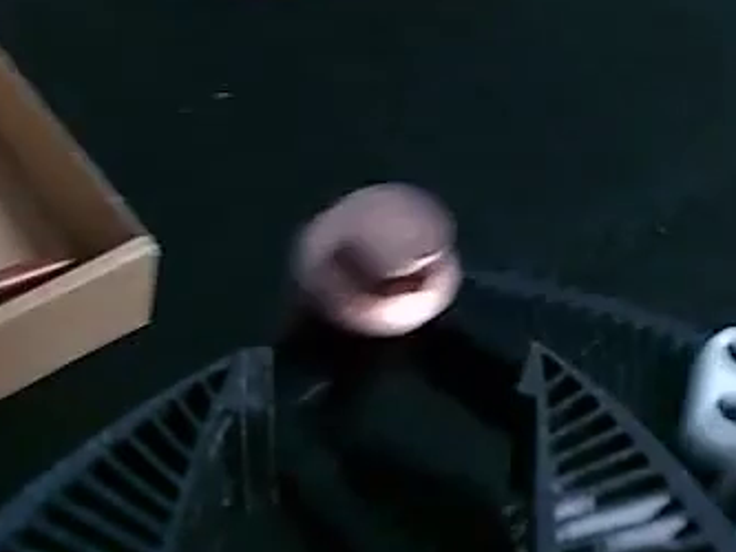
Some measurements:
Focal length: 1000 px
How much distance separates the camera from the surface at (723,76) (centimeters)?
47.0 cm

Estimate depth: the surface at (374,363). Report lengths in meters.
0.136 m

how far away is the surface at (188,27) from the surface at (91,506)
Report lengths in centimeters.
34.3 cm

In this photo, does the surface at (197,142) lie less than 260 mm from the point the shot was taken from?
No

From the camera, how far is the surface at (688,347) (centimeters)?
15.1 cm

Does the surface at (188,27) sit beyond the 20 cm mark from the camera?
Yes

